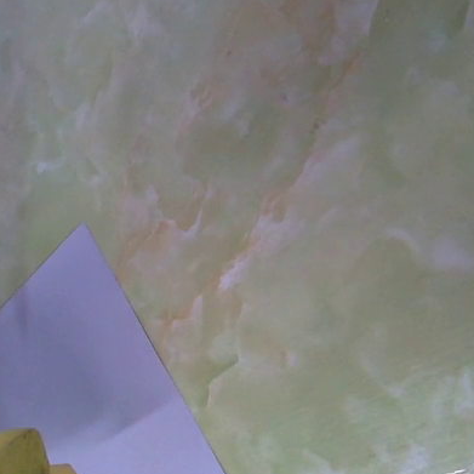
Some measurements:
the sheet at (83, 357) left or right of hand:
left
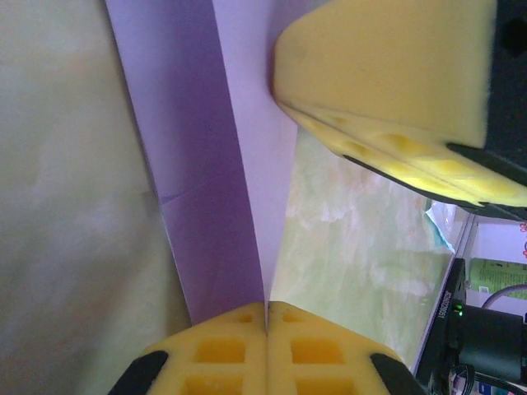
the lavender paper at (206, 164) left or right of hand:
left
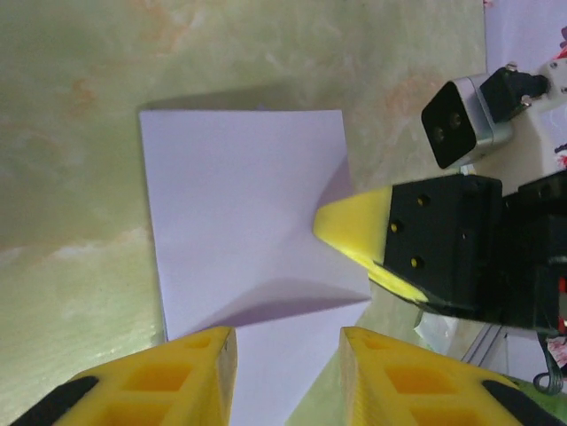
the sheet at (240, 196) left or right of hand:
left
